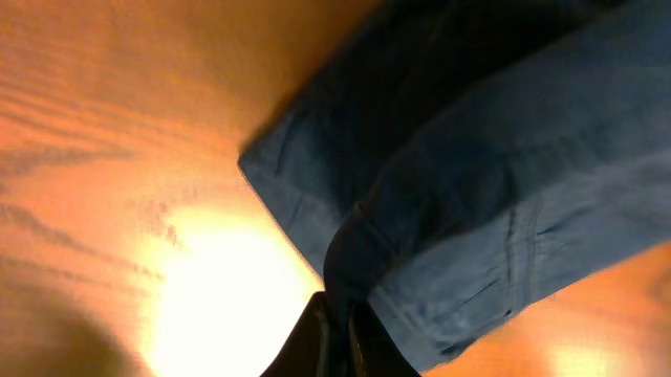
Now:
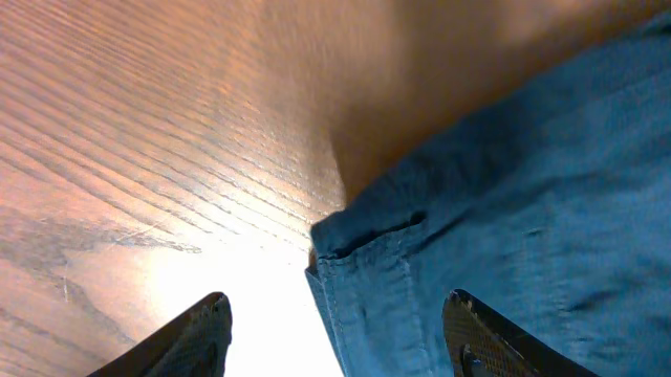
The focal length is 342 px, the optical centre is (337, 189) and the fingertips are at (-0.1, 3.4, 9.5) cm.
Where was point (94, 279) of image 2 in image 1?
[36, 199]
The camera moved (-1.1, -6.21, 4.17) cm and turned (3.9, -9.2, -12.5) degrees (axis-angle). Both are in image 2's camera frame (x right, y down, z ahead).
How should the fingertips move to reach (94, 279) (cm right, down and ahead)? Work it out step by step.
In image 1: (36, 199)
Lens distortion: small
Without the rotation = (36, 199) rotated by (-3.9, 9.2, 12.5) degrees = (124, 167)
Shift in y = 167 − 279 = -112 px
Pixels from centre = 167 − 189 = -22 px
Depth = (focal length × move down − pixels from centre × move ahead) / shift = (342 × (-6.21) − (-22) × 4.17) / (-112) = (-2123.82 − (-91.74)) / (-112) = -2032.08 / (-112) = 18.1 cm
Right of the camera = (x − centre x) × depth / focal length = (94 − 337) × 18.1 / 342 = -12.9 cm
Down from the camera = (y − centre y) × depth / focal length = (279 − 189) × 18.1 / 342 = 4.8 cm
Offset = (right, down, depth) − fingertips = (-12.9, 4.8, 18.1) − (-0.1, 3.4, 9.5) = (-12.8, 1.4, 8.6) cm
Between the fingers? no
